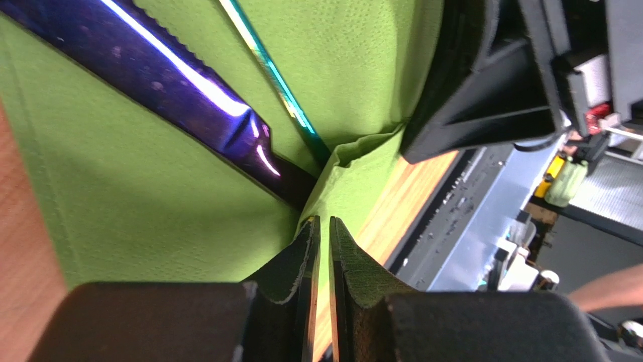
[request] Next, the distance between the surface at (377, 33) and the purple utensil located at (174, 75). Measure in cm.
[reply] Roughly 9.1 cm.
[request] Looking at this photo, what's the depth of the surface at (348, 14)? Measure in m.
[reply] I'd estimate 0.128 m.
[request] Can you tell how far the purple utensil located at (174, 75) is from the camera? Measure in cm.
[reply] Roughly 8.9 cm from the viewpoint.
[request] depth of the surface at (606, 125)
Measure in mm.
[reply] Close to 137 mm.
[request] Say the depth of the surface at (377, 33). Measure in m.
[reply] That's 0.142 m.
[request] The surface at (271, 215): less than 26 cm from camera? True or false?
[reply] true
